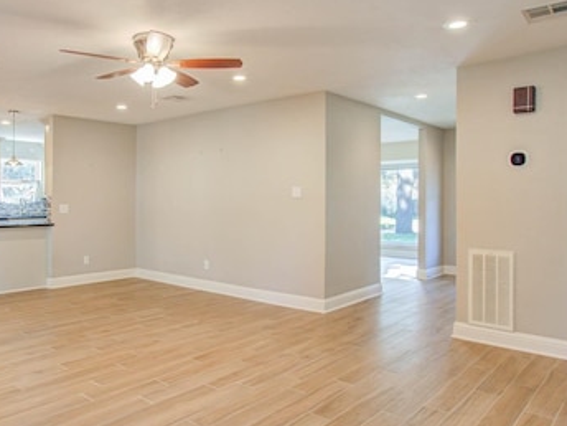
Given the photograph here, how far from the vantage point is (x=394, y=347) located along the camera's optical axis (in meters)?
4.34

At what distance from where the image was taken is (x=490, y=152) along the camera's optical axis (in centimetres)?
445

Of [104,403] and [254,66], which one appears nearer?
[104,403]

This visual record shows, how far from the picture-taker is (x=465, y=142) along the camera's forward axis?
4576 mm

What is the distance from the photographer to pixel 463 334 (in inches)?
181

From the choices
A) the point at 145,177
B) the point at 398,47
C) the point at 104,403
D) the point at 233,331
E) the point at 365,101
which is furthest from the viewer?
the point at 145,177

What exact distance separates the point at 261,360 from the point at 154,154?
464cm

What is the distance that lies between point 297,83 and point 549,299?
3.15 metres

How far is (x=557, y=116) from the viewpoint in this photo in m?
4.11

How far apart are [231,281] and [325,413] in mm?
3671

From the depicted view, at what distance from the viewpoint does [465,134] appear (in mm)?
4574

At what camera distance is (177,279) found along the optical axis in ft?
23.5

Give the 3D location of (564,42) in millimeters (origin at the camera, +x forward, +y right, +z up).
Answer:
(3938, 2220, 1369)

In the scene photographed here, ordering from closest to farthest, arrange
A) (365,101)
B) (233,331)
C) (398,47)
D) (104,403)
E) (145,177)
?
(104,403), (398,47), (233,331), (365,101), (145,177)

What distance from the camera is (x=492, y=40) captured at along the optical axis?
12.6ft

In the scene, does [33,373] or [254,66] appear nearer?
[33,373]

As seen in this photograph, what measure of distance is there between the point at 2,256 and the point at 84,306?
5.36ft

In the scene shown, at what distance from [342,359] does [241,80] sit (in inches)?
116

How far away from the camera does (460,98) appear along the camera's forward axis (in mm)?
4609

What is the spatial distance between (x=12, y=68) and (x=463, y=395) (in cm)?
476

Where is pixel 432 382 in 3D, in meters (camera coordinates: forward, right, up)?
(3.54, 1.06, -1.21)

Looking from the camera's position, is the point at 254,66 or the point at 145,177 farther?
the point at 145,177

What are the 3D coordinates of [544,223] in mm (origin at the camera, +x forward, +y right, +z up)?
(4208, 2190, -83)
